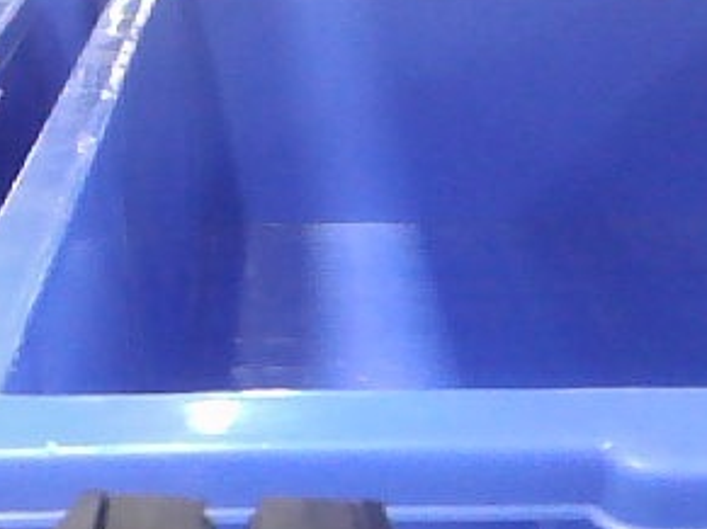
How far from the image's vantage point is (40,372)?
0.24 meters

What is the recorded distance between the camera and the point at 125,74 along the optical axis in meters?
0.38

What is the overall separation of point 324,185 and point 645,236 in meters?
0.17

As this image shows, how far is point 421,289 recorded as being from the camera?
606 mm

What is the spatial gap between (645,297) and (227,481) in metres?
0.43

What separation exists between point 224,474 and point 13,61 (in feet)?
1.01

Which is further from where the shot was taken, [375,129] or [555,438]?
[375,129]

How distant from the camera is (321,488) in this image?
198 millimetres

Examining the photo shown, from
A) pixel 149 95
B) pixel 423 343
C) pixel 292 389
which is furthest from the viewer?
pixel 423 343

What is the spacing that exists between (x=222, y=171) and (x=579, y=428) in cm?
45.2

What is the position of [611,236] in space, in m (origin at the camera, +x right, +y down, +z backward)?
(0.134, -0.014, -0.657)

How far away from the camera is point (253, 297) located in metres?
0.60

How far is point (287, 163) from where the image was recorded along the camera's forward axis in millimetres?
652

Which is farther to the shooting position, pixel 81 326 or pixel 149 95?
pixel 149 95

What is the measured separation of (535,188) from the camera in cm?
66.6

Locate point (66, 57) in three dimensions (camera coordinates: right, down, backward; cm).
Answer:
(-12.7, -9.3, -52.3)

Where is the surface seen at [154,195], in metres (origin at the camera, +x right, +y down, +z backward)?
(-0.072, -0.025, -0.427)

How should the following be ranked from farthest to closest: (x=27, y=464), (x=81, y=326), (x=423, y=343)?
(x=423, y=343), (x=81, y=326), (x=27, y=464)

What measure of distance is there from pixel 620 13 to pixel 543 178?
92 millimetres

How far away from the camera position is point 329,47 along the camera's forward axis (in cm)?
62.9

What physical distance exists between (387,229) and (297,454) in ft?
1.55

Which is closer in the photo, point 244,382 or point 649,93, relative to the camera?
point 244,382

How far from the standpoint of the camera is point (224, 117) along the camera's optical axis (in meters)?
0.64
